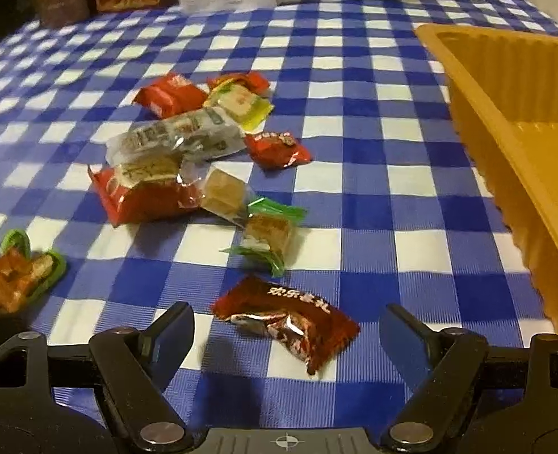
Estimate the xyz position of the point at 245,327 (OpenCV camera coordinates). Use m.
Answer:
(-0.014, 0.042, 0.173)

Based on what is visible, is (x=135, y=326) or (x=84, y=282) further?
(x=84, y=282)

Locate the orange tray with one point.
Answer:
(486, 134)

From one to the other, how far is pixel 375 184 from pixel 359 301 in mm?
82

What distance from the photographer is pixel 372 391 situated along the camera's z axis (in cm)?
15.5

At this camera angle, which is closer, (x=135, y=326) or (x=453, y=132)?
(x=135, y=326)

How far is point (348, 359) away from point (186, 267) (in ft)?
0.299

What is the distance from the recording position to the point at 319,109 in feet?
1.001

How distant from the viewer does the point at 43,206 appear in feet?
0.825

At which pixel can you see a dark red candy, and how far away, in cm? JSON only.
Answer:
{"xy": [288, 321], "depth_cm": 16.4}

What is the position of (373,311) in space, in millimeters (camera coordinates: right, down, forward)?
(41, 37, 181)

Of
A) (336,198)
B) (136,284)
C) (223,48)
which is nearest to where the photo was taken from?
(136,284)

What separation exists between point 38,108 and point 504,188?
0.391 m

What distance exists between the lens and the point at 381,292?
188 mm

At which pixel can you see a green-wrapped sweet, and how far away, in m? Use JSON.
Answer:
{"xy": [268, 236], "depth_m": 0.201}

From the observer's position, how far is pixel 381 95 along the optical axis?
0.317m

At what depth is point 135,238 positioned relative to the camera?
0.224 meters

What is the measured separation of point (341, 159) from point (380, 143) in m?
0.032

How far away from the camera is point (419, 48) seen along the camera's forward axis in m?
0.381

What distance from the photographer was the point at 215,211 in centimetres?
21.6
